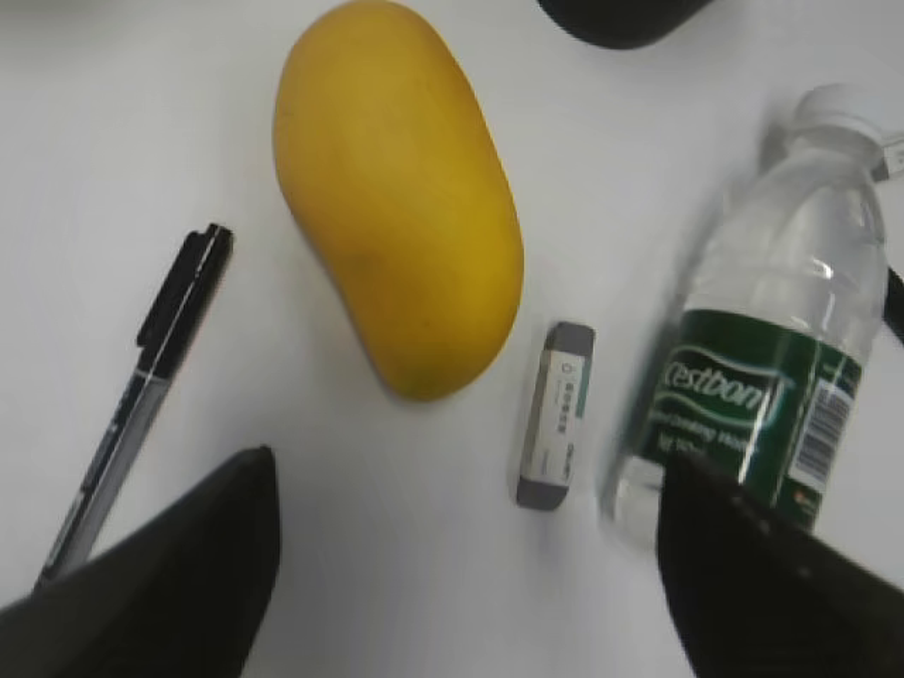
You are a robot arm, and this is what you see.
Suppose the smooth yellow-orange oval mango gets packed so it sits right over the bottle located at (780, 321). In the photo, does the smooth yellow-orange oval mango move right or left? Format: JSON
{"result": "right"}
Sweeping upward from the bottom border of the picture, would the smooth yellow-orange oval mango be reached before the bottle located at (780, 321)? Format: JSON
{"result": "no"}
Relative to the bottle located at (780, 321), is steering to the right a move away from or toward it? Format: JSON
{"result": "toward"}
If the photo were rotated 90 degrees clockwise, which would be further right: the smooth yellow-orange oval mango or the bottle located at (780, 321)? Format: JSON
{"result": "the smooth yellow-orange oval mango"}
